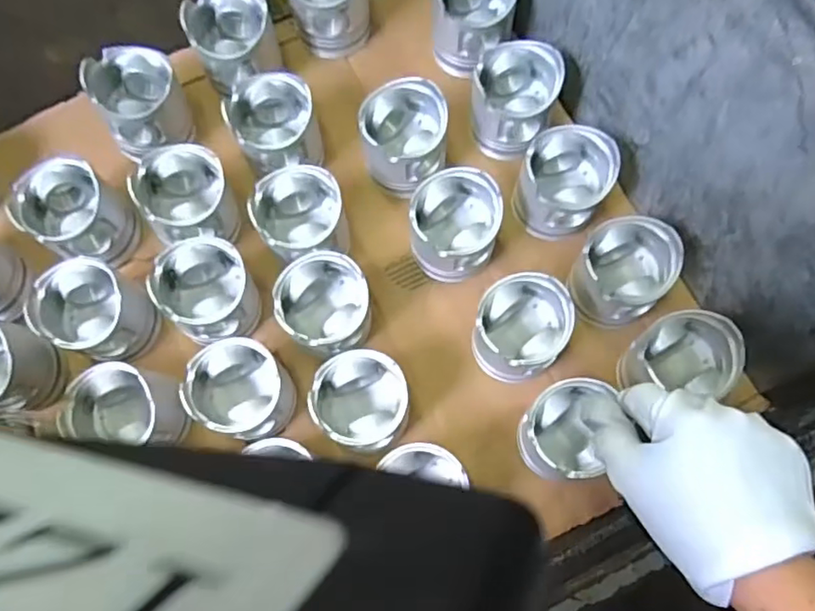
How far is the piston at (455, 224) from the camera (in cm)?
62.6
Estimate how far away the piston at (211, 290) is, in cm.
61.9
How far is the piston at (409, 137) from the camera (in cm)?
64.4
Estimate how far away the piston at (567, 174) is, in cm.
62.5
